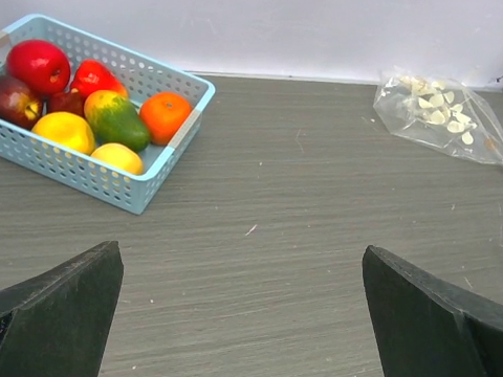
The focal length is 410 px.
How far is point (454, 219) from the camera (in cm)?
63.6
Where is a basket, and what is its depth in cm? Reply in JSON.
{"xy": [146, 76], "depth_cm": 60.4}
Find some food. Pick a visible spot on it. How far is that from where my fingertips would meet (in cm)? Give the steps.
Where the fingertips would meet: pixel (241, 252), depth ≈ 14.9 cm
Food: pixel (36, 61), depth ≈ 54.9 cm
Ahead = object depth - fingertip depth = 54.9 - 14.9 = 40.0 cm
Right of the fingertips ≈ -28.3 cm
Down from the fingertips ≈ -21.1 cm
Distance = √(ahead² + right² + down²) = √(40.0² + (-28.3)² + (-21.1)²) = 53.3 cm
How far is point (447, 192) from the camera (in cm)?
67.1
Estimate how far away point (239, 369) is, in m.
0.432
